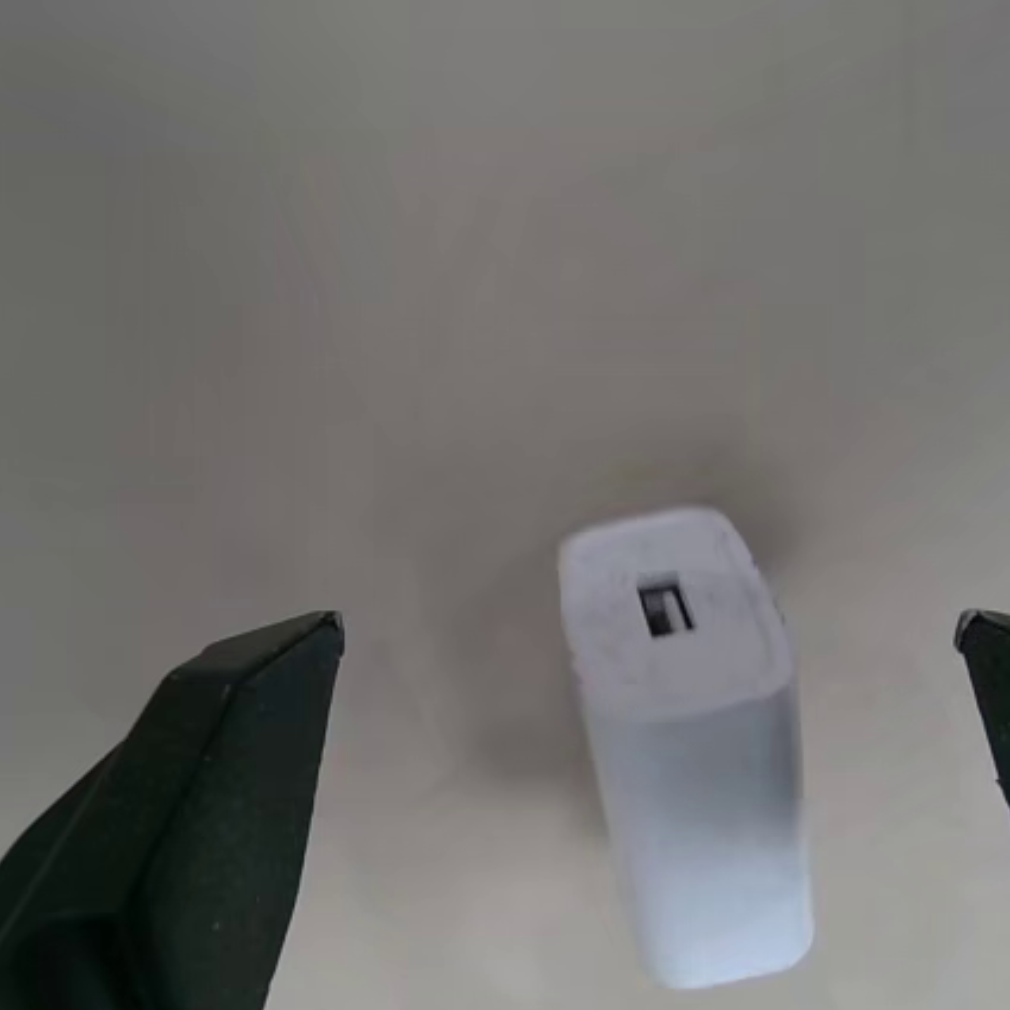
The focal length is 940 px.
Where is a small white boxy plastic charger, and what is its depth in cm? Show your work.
Pixel: (668, 611)
Endpoints: (652, 516), (750, 976)
Apparent span = sqrt((750 - 652)^2 + (976 - 516)^2) = 470 px
Real span: about 5.6 cm
Depth = focal length * real span / apparent span = 940 * 5.6 / 470 = 11.2 cm
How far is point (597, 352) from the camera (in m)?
0.106
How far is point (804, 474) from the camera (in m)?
0.116
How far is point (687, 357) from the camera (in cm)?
10.7
